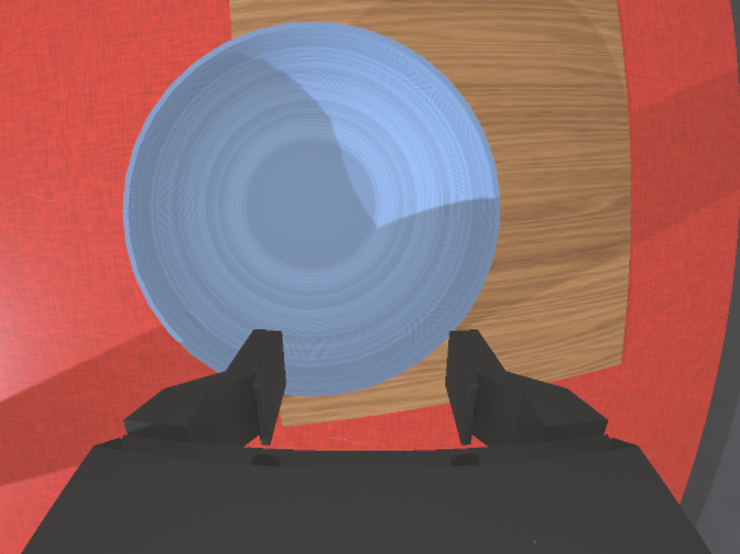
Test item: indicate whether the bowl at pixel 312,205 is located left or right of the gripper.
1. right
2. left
2

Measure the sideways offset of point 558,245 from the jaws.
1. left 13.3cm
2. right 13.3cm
2

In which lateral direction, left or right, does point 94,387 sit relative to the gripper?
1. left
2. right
1

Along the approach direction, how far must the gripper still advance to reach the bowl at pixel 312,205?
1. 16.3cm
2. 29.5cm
1

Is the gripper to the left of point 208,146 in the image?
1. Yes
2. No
2

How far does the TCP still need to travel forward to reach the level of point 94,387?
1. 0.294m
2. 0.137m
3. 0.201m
2

